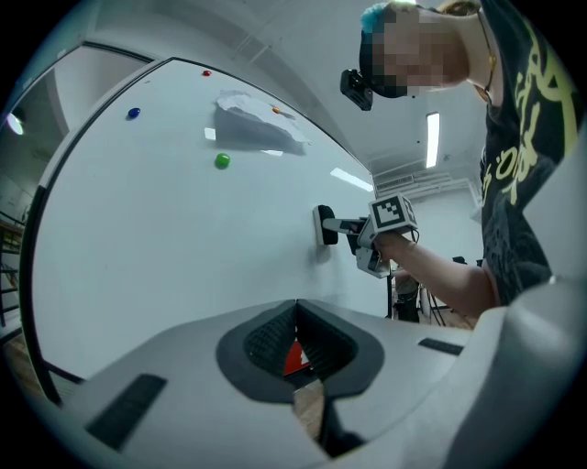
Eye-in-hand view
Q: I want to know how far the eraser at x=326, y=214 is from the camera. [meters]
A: 0.357 m
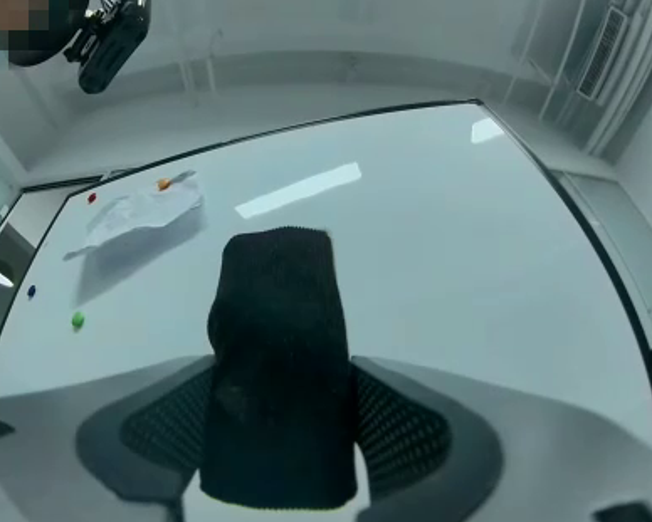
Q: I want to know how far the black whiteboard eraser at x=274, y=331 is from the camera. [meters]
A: 0.104 m
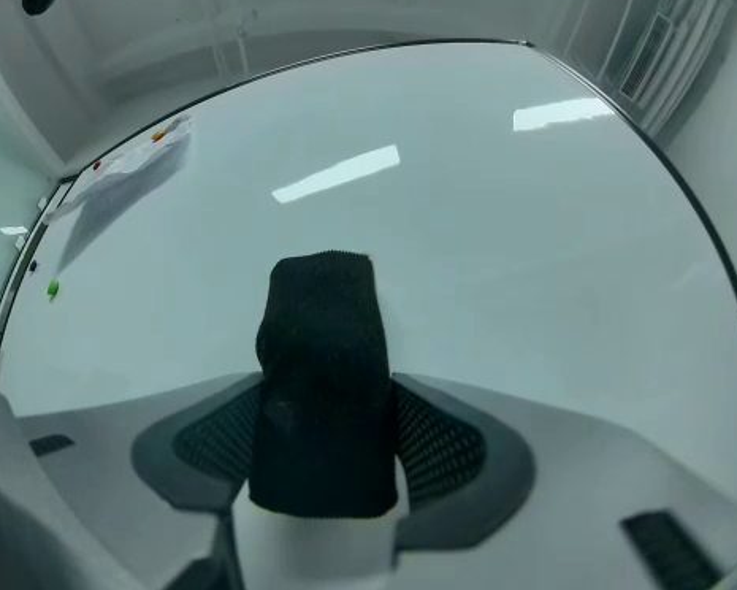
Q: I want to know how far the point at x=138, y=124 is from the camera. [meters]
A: 0.948 m
